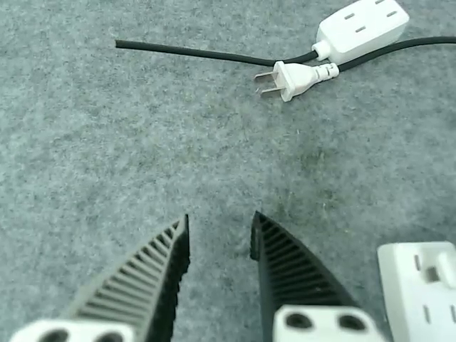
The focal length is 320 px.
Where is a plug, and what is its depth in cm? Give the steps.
Pixel: (293, 78)
Edges: (289, 63), (304, 91)
Span in pixels = √((304 − 289)² + (91 − 63)²) = 32 px
Actual span ≈ 1.6 cm
Distance = focal length × actual span / span in pixels = 320 × 1.6 / 32 = 16.0 cm
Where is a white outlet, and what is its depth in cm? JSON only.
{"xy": [417, 271], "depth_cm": 13.3}
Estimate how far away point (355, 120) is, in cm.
16.6
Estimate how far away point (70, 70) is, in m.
0.18
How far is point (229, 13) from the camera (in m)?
0.18
